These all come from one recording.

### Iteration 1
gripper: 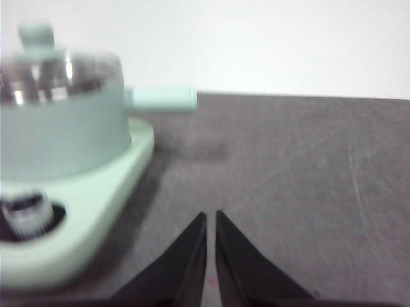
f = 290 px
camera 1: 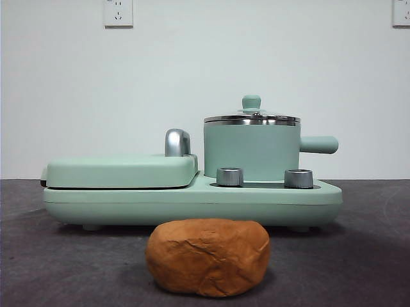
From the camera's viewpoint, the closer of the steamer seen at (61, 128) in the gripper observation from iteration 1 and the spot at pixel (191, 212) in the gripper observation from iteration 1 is the steamer seen at (61, 128) in the gripper observation from iteration 1.
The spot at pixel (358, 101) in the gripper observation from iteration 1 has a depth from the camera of 680 millimeters.

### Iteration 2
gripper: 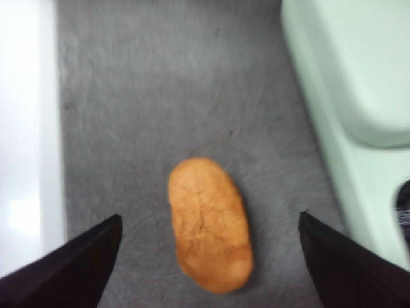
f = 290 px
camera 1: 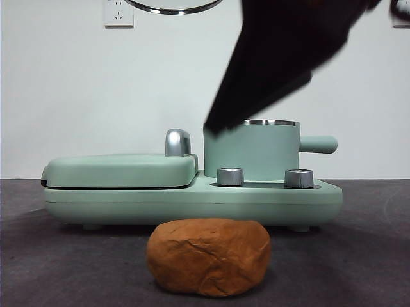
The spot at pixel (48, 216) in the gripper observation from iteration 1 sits 235 millimeters from the camera.
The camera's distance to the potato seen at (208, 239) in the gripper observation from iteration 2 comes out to 191 millimeters.
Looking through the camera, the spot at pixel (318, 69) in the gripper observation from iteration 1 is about 681 millimeters away.
